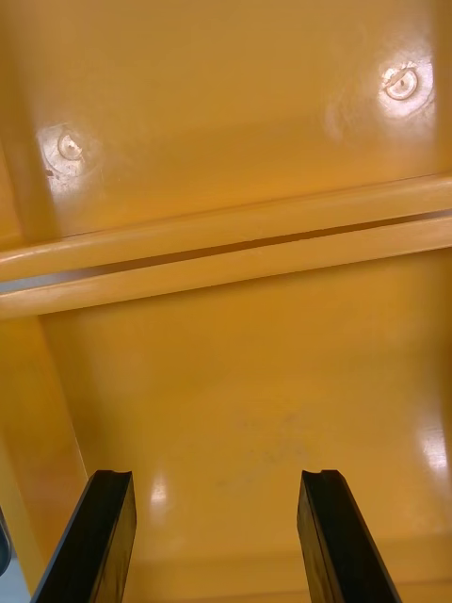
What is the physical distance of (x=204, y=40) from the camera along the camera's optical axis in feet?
0.728

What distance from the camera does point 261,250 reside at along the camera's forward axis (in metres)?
0.183

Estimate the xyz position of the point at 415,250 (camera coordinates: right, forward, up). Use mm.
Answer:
(95, 178, 25)

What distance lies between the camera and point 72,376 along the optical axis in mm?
271

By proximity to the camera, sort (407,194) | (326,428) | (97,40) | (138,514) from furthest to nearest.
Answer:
1. (138,514)
2. (326,428)
3. (97,40)
4. (407,194)

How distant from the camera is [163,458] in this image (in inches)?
11.07

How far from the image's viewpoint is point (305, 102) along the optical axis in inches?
8.91

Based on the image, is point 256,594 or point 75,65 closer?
point 75,65

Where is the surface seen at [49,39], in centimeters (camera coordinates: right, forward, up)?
(-10.4, 22.6, 16.1)

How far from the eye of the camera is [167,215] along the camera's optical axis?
0.245 meters

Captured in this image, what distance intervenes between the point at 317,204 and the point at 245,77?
10.7 cm

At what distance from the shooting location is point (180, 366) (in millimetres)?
265

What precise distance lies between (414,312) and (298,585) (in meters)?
0.238

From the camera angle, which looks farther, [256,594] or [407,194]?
[256,594]

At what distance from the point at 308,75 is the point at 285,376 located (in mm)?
194

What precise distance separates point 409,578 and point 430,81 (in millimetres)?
360

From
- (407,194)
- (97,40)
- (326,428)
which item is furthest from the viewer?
(326,428)

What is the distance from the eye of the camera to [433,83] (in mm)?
221

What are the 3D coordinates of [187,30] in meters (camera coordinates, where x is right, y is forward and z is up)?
(-0.018, 0.221, 0.163)

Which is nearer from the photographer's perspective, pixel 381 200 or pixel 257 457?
pixel 381 200

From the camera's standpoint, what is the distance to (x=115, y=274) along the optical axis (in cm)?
18.9

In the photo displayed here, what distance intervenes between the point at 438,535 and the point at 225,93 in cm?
35.4

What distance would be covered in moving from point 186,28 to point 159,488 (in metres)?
0.317
